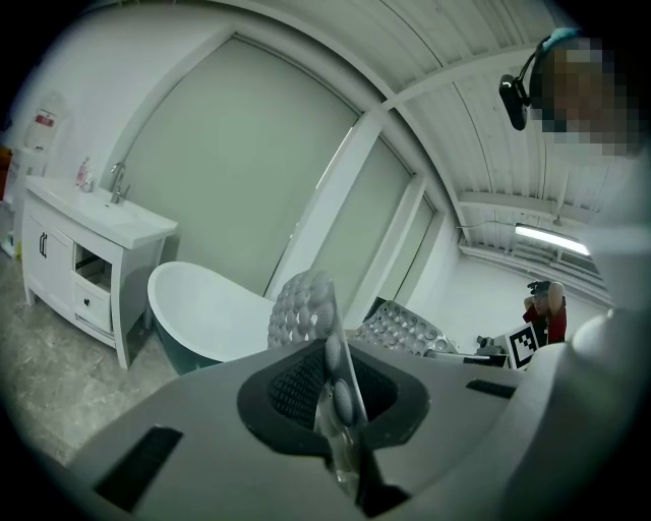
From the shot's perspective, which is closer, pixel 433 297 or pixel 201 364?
pixel 201 364

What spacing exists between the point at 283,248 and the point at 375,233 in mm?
1078

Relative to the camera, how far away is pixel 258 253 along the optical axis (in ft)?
3.968

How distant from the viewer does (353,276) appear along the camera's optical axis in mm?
1757

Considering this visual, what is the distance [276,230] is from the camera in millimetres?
1226

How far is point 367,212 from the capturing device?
1611 millimetres

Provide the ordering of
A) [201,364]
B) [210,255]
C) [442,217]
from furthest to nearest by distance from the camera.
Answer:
1. [442,217]
2. [210,255]
3. [201,364]

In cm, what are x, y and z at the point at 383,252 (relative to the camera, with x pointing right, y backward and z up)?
(69.3, -175.7, 10.5)

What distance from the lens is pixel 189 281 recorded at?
740 millimetres

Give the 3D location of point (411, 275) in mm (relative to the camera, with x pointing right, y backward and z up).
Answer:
(1358, -2244, -216)

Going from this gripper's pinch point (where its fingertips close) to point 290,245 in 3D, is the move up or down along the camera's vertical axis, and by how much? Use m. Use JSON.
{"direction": "up", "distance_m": 0.185}

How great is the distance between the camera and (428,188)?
1.861m

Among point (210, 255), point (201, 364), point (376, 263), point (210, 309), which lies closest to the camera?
point (201, 364)

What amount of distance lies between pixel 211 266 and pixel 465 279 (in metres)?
4.201

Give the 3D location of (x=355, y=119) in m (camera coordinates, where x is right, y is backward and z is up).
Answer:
(0.307, -1.233, 1.468)

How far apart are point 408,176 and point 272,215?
1.816m

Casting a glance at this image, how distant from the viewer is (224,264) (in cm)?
109.8

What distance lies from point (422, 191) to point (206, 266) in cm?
244.8

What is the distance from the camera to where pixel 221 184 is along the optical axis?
93.5cm

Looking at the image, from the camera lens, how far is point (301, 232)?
1.180 m

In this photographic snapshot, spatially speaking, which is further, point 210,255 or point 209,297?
point 210,255

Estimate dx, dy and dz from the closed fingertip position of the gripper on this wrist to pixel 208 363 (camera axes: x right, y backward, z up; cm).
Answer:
(-40.4, -27.4, -29.1)

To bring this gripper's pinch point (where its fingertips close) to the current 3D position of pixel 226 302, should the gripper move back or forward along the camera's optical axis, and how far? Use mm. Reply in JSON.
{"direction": "forward", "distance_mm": 824}

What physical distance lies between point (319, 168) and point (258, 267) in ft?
3.327

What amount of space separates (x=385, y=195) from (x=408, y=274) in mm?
1320

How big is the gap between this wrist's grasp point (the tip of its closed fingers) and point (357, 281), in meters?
1.745

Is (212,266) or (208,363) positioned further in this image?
(212,266)
